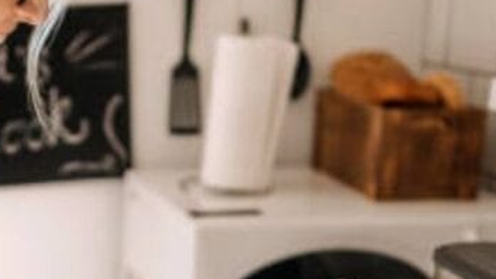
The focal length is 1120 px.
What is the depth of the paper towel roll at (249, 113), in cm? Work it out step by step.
Endpoints: (257, 34), (230, 193)
Real span ~ 22.3 cm
Apparent span = sqrt((257 - 230)**2 + (193 - 34)**2) = 161 px
Depth = focal length * real span / apparent span = 1120 * 22.3 / 161 = 155.1 cm
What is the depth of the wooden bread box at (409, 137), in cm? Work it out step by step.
Endpoints: (313, 139), (482, 161)
Real span ~ 23.6 cm
Apparent span = sqrt((482 - 313)**2 + (161 - 139)**2) = 170 px
Depth = focal length * real span / apparent span = 1120 * 23.6 / 170 = 155.5 cm
